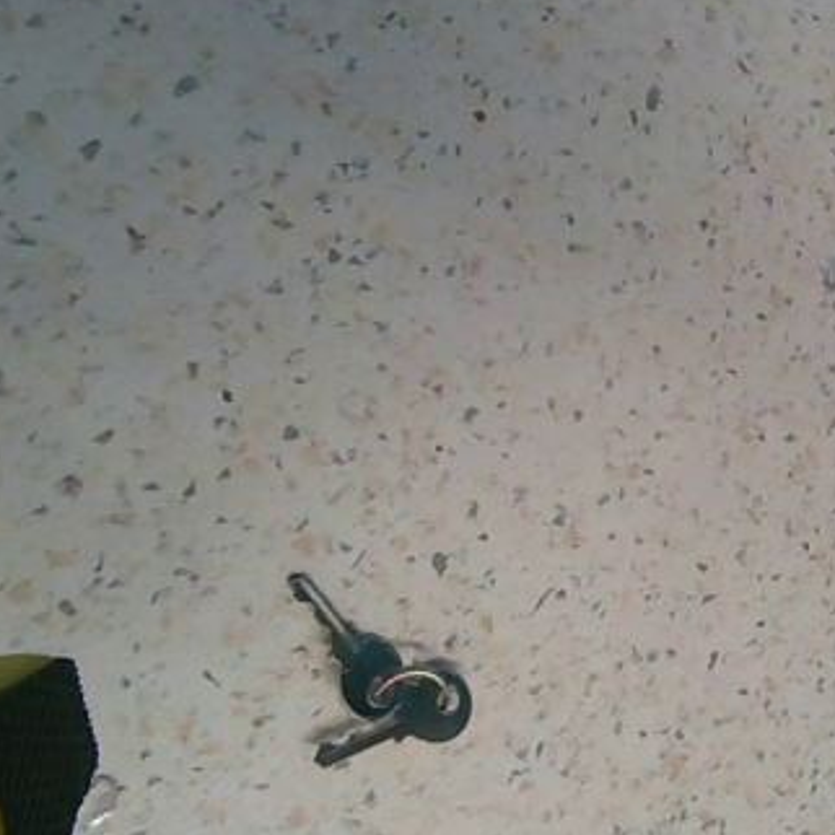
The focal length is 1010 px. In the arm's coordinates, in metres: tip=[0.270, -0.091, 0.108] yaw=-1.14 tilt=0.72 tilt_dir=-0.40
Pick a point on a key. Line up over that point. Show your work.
Key: pixel (366, 654)
Where the gripper would land: (276, 531)
Error right in the picture ≈ 0.015 m
Error up in the picture ≈ -0.025 m
Picture right, in the arm's axes = (cos(yaw), sin(yaw)) = (cos(-1.14), sin(-1.14)) = (0.418, -0.909)
Picture up, in the arm's axes = (-sin(yaw), cos(yaw)) = (0.909, 0.418)
Move = error right * picture right + error up * picture up = 0.015 * (0.418, -0.909) + (-0.025) * (0.909, 0.418) = (-0.016, -0.024) m
Target = tip + move = (0.270, -0.091) + (-0.016, -0.024) = (0.254, -0.115) m
Length of the move = sqrt((-0.016)^2 + (-0.024)^2) = 0.029 m
Lined up already (within 0.02 m)? 0.029 >= 0.02, so no
